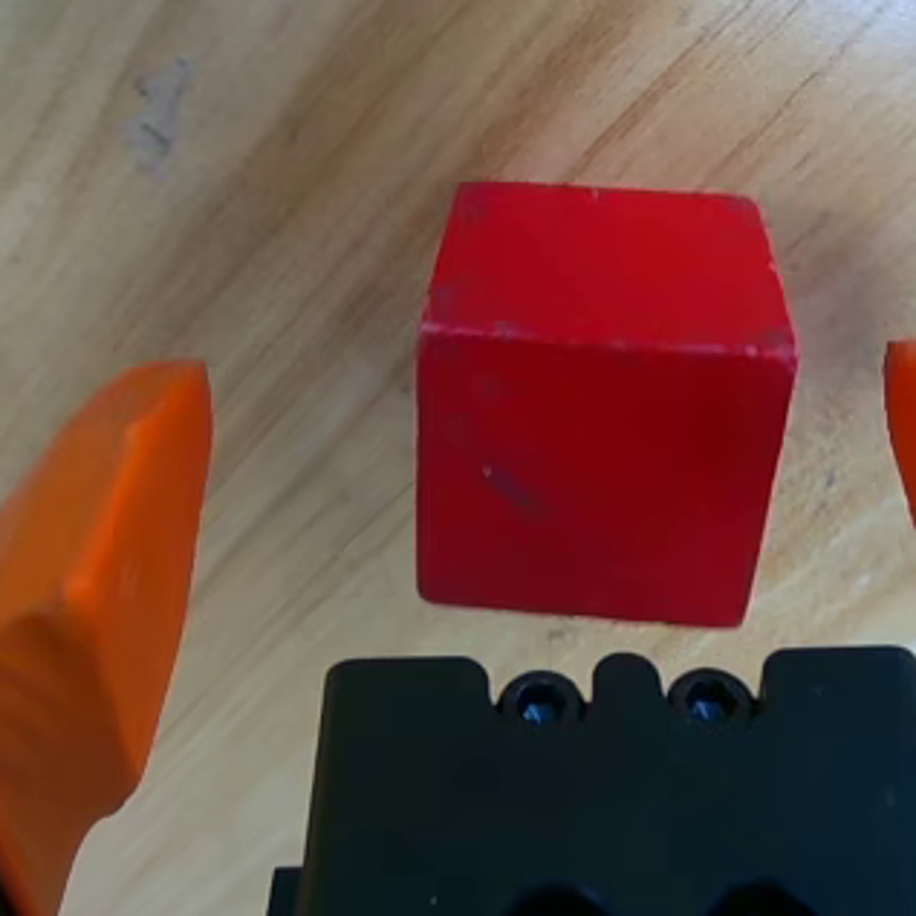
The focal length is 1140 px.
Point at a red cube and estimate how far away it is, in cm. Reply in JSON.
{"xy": [605, 397], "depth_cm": 12.1}
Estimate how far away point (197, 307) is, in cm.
16.9
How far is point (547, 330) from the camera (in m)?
0.119
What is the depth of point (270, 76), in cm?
15.0
